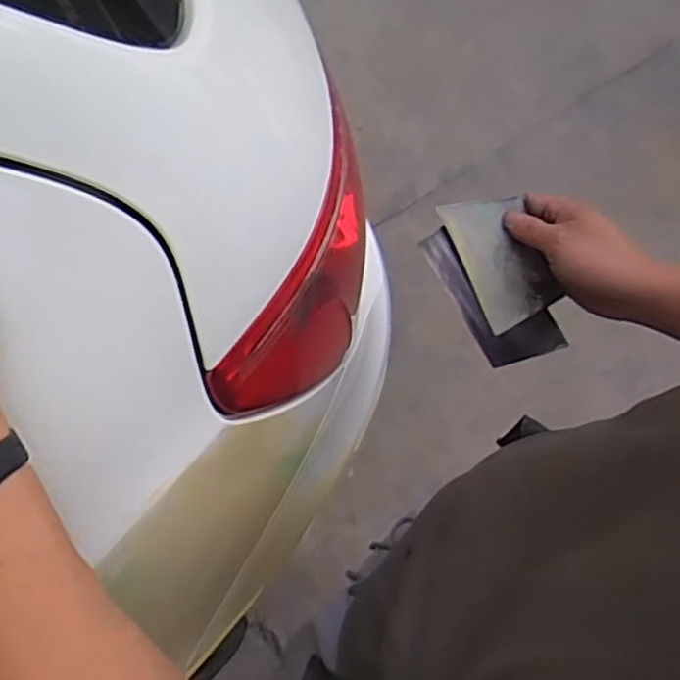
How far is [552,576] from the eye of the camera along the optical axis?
30.2cm

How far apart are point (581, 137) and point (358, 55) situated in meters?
0.615

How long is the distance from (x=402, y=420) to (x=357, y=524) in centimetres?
22.4

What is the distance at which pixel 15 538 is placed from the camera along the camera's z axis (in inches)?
12.92

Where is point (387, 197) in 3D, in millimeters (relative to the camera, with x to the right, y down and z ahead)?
(114, -341, 1743)

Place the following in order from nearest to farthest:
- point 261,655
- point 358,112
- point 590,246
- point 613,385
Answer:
point 590,246 < point 261,655 < point 613,385 < point 358,112

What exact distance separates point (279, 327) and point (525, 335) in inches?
8.79

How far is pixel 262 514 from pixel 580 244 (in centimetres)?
35.0

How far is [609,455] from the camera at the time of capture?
0.340 m

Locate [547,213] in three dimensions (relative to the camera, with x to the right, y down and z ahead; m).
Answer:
(0.168, -0.103, 0.590)

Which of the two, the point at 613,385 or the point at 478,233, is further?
the point at 613,385

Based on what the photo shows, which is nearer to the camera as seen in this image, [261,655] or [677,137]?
[261,655]

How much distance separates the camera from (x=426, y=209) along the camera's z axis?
5.612 ft

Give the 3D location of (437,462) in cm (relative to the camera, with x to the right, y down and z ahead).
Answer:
(19.7, 24.9, 147.4)

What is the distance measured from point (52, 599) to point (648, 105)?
198.1 centimetres

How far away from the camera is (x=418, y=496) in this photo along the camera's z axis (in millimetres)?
1457

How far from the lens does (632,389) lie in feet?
4.946

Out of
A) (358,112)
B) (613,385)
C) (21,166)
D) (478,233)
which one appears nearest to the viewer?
(21,166)

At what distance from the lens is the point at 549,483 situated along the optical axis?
1.221ft

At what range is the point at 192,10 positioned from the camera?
475 mm

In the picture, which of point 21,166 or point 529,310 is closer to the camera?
point 21,166

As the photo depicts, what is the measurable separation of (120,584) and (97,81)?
0.317 m

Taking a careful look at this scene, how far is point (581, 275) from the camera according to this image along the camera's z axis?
0.560m
